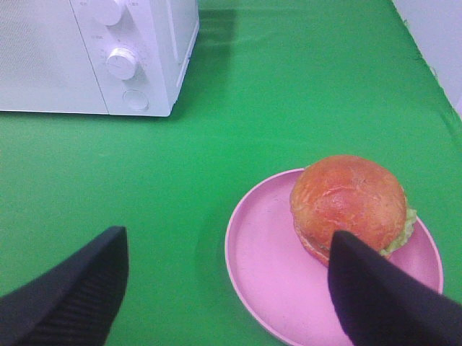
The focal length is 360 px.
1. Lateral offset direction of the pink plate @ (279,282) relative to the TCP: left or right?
right
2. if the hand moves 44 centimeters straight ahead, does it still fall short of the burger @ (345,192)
no
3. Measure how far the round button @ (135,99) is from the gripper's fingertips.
~43 centimeters
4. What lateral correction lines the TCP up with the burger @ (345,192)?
right by 11 centimeters
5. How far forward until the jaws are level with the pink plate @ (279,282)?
~19 centimeters
